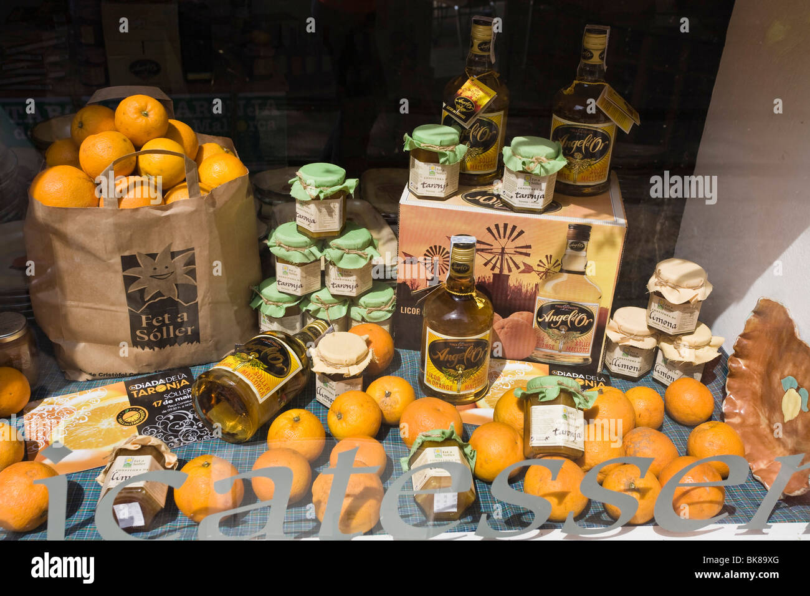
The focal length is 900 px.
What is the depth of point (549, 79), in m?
1.516
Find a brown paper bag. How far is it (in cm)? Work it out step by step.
Position in the image: (145, 274)
Edge pixels: (35, 318), (254, 230)
Size in pixels = sqrt((254 - 35)^2 + (318 - 230)^2) = 236 px
Actual size: about 34.6 cm
Distance from the camera = focal length * actual size / size in pixels = 900 * 34.6 / 236 = 131.9 cm
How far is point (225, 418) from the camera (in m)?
1.252
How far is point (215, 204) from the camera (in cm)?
131.1
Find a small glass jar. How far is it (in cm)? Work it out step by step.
Position in the image: (440, 476)
Edge pixels: (435, 429), (445, 520)
Size in pixels = sqrt((445 - 435)^2 + (520 - 429)^2) = 92 px
Actual size: about 11.5 cm
Distance from the camera = focal length * actual size / size in pixels = 900 * 11.5 / 92 = 112.5 cm
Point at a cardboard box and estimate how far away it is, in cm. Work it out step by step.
Position in the image: (504, 251)
Edge pixels: (399, 259), (624, 242)
Size in pixels = sqrt((624 - 399)^2 + (259 - 242)^2) = 226 px
Actual size: about 33.9 cm
Distance from the camera = focal length * actual size / size in pixels = 900 * 33.9 / 226 = 135.0 cm
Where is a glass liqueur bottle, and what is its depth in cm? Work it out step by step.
Position in the image: (488, 118)
Edge pixels: (478, 16), (480, 185)
Size in pixels = sqrt((480 - 478)^2 + (185 - 16)^2) = 169 px
Actual size: about 25.7 cm
Distance from the camera = focal length * actual size / size in pixels = 900 * 25.7 / 169 = 136.9 cm
